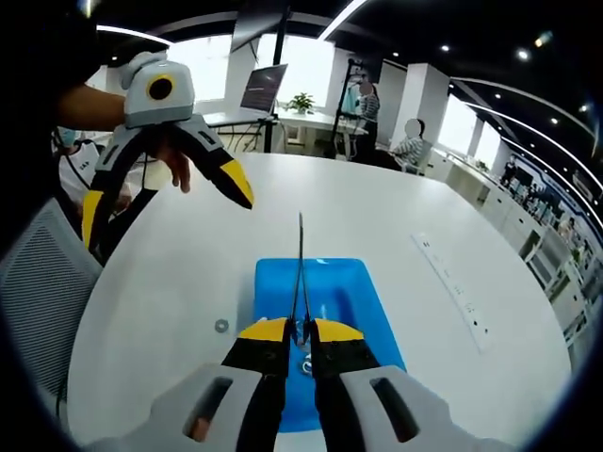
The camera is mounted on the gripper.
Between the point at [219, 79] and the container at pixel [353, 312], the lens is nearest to the container at pixel [353, 312].
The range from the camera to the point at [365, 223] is 39.3 cm.
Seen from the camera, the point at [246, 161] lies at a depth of 58.8 cm.
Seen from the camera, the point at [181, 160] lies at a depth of 19.4 cm.
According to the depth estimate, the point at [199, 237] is 29.1 cm from the camera.
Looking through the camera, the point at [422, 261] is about 32.3 cm away.
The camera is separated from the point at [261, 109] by 71.5 cm.
